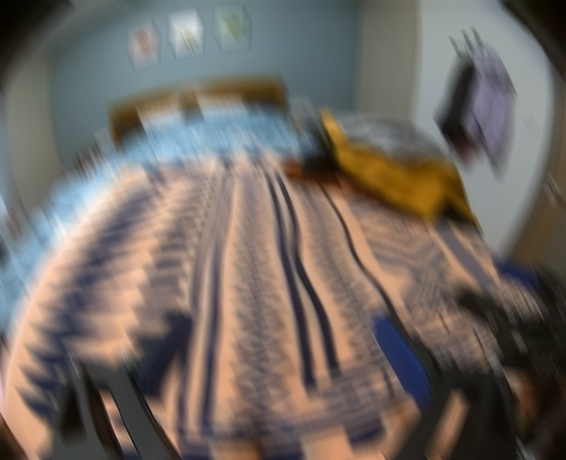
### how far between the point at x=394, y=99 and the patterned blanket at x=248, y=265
206.8 cm

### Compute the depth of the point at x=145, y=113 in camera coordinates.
143.2 cm

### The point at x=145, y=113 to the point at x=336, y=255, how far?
220.3 cm

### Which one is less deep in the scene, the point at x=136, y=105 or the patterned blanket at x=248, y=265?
The patterned blanket at x=248, y=265

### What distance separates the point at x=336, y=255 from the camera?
26.8 cm

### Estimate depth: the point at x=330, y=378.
15.3 cm

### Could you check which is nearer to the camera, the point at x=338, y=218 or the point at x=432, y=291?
The point at x=432, y=291

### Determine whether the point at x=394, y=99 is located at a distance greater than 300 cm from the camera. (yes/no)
No

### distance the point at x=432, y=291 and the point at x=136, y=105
244.1 cm

